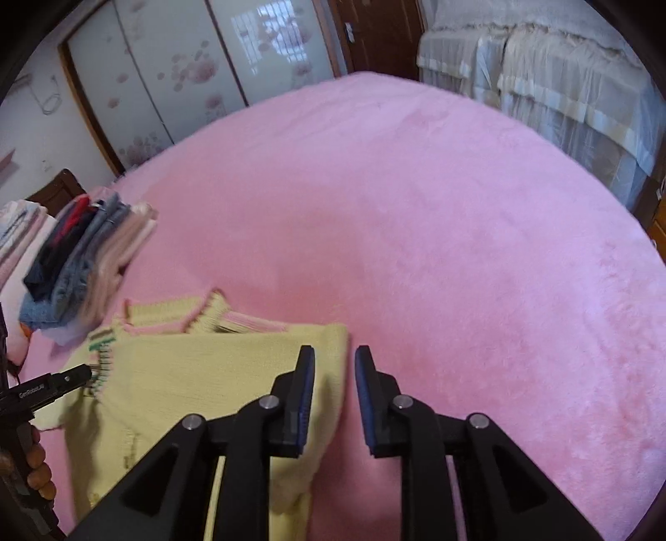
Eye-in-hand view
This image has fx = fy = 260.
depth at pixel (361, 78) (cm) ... 81
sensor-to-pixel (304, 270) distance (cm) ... 21
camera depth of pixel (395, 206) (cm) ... 23
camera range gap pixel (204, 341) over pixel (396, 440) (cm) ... 11
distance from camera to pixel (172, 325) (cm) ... 20
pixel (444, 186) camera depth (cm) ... 23
